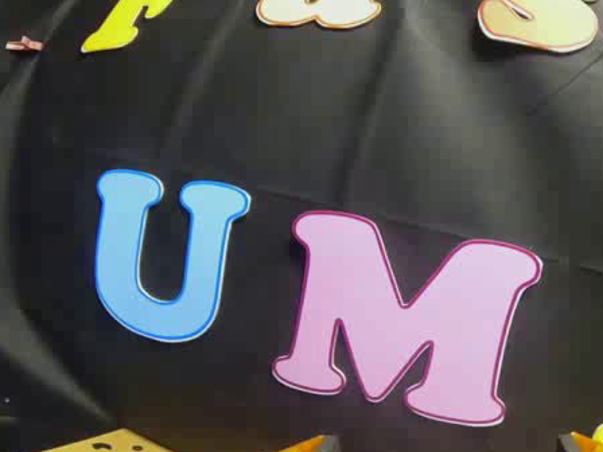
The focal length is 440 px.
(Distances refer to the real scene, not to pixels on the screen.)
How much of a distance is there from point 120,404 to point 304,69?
0.661 m

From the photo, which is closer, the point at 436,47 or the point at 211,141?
the point at 436,47

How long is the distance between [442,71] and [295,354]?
436 millimetres

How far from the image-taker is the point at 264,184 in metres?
0.546

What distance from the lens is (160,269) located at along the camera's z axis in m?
0.609

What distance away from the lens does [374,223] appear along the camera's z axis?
1.643 ft

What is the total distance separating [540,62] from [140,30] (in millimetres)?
635

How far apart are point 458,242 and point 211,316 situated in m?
0.347

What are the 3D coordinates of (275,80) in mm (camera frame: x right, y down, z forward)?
(-46, -217, 549)

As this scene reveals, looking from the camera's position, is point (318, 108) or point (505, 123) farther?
point (318, 108)

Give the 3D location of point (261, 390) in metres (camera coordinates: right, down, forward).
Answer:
(-0.068, 0.253, 0.561)

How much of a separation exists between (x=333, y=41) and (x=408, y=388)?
1.692 ft

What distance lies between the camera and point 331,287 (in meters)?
0.512

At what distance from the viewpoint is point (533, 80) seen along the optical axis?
0.432 metres

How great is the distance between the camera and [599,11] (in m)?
0.405

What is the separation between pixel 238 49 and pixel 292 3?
107 mm

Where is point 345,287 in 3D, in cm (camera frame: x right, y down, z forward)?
(5.1, 8.2, 50.7)

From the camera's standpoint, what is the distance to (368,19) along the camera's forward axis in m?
0.516

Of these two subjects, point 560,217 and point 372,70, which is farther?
point 372,70

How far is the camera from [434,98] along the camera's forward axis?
1.530 feet

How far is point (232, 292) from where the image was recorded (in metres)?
0.569
